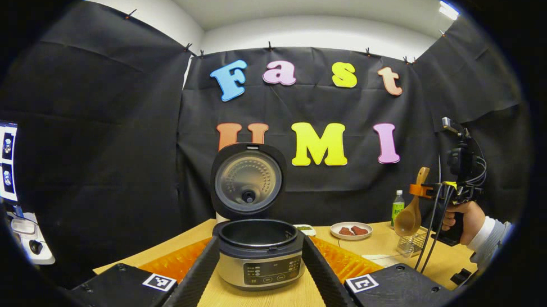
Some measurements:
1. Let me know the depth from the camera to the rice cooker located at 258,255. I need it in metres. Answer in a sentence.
The camera is separated from the rice cooker located at 258,255 by 0.282 metres.
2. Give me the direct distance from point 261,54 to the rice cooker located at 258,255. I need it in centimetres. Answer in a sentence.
The segment joining point 261,54 and the rice cooker located at 258,255 has a length of 133.7 centimetres.
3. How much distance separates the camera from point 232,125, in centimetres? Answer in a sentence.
Point 232,125 has a depth from the camera of 102.2 centimetres.
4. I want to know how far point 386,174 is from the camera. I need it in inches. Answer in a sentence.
The depth of point 386,174 is 35.7 inches.
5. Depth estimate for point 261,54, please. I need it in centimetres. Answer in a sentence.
Point 261,54 lies at roughly 112.1 centimetres from the camera.
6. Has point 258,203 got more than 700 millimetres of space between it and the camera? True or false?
False.
